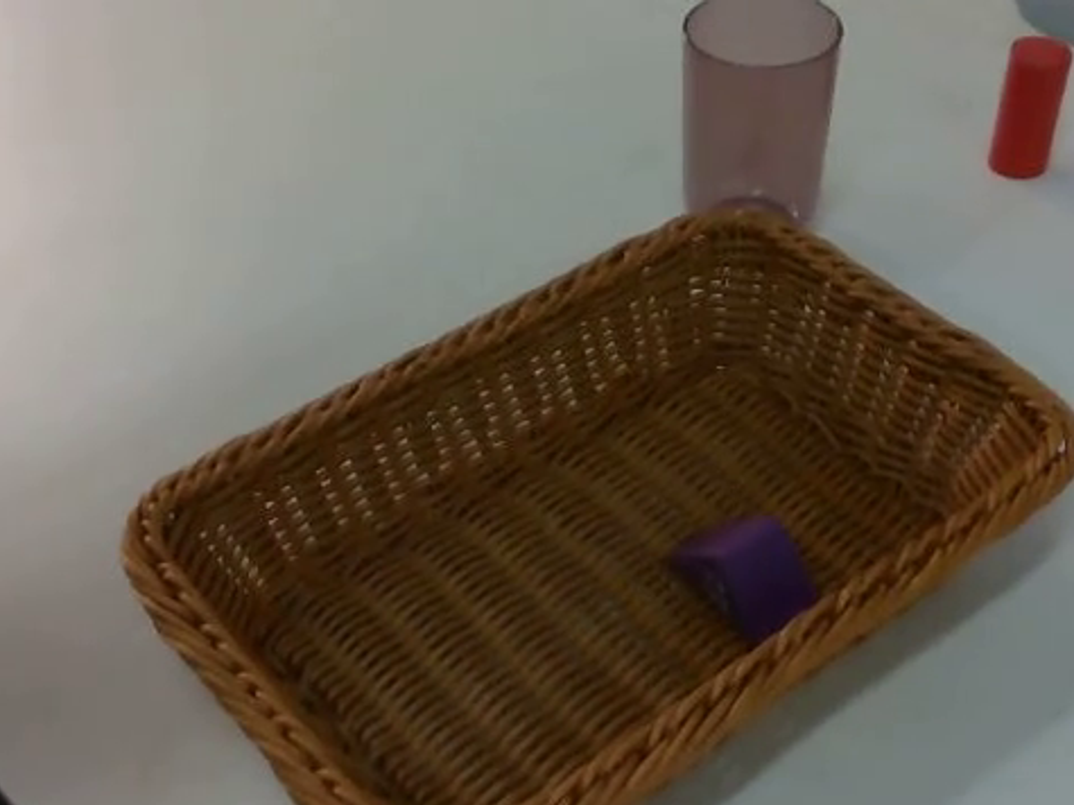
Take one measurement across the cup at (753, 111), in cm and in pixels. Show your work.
True span ≈ 6.3 cm
Edge pixels: (686, 111), (830, 111)
Span in pixels = 830 - 686 = 144 px
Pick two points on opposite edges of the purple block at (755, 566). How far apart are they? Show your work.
True span ≈ 3.5 cm
Edge pixels: (712, 600), (791, 540)
Span in pixels = √((791 - 712)² + (600 - 540)²) = 99 px
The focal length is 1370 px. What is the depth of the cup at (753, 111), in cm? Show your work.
Distance from the camera = focal length · true span / span in pixels = 1370 · 6.3 / 144 = 59.9 cm
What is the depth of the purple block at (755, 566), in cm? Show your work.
Distance from the camera = focal length · true span / span in pixels = 1370 · 3.5 / 99 = 48.4 cm
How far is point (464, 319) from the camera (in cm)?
62.7
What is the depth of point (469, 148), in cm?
72.5
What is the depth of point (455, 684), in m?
0.482
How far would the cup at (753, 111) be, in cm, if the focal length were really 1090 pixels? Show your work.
Distance from the camera = focal length · true span / span in pixels = 1090 · 6.3 / 144 = 47.7 cm
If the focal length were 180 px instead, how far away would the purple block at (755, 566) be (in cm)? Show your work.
Distance from the camera = focal length · true span / span in pixels = 180 · 3.5 / 99 = 6.4 cm
